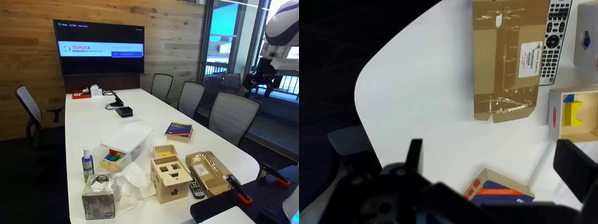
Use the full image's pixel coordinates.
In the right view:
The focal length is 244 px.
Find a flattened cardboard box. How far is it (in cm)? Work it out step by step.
Position in the image: (508, 66)
Opposite edges: (473, 61), (541, 61)
Span in pixels = 541 - 473 = 68 px
Actual span ≈ 15.6 cm
Distance = focal length × actual span / span in pixels = 244 × 15.6 / 68 = 56.0 cm
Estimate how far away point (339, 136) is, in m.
1.353
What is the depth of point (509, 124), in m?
0.672
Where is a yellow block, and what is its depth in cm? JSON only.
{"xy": [573, 113], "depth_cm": 61.7}
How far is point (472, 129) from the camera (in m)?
0.674
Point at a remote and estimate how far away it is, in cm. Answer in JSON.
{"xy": [555, 43], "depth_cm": 55.8}
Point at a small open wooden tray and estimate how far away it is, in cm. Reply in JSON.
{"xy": [582, 137], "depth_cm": 64.2}
